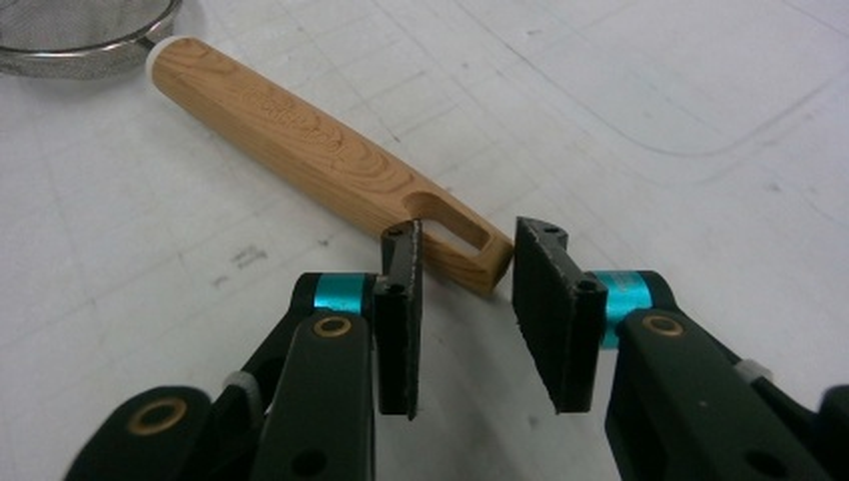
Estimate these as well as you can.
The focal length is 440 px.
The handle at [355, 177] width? Approx. 2.1cm
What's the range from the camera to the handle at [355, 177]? Approx. 11.4cm
